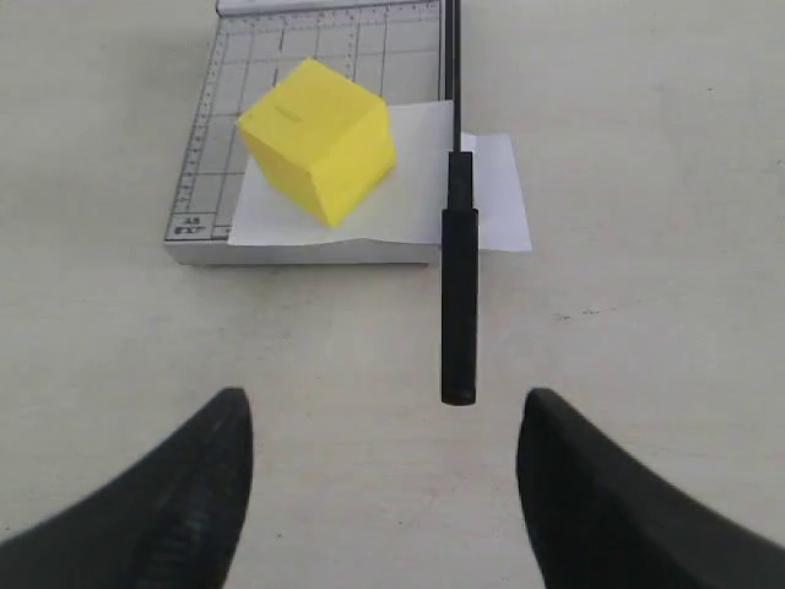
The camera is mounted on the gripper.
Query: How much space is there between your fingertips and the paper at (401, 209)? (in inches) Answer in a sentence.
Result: The separation between the fingertips and the paper at (401, 209) measures 10.2 inches.
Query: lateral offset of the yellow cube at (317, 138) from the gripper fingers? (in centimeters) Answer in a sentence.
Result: The lateral move that lines the hand up with the yellow cube at (317, 138) is 3.5 centimeters to the left.
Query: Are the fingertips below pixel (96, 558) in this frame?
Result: No.
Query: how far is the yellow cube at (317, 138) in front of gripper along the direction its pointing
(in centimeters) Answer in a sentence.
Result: Projected onto the approach axis, the distance from the fingertips to the yellow cube at (317, 138) comes to 22.9 centimeters.
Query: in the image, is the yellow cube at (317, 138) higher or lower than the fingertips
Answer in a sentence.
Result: In the image, the yellow cube at (317, 138) appears higher than the fingertips.
